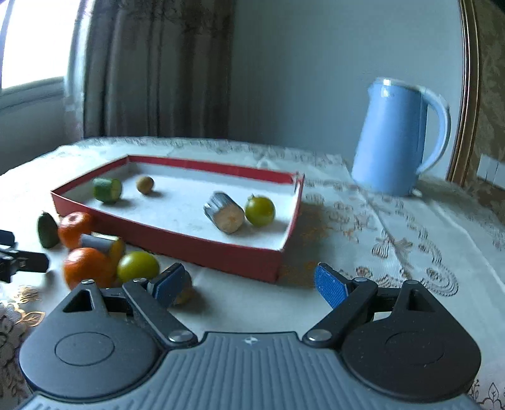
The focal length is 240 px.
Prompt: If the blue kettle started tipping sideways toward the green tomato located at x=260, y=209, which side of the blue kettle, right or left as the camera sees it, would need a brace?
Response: left

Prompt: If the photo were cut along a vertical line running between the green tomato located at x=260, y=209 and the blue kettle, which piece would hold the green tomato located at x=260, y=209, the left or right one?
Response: left

